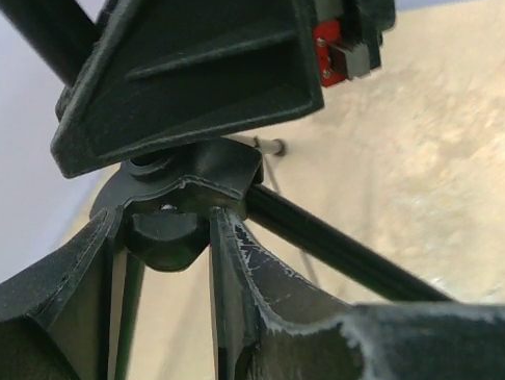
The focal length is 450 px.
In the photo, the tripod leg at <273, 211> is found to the right of the gripper.
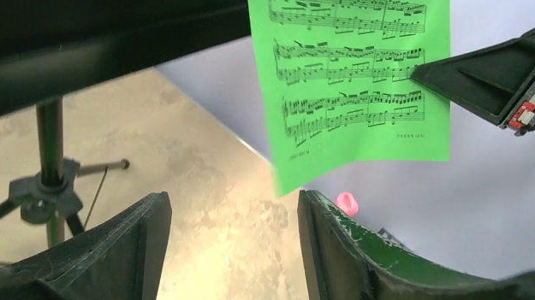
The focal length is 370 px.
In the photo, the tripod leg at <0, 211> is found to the left of the gripper.
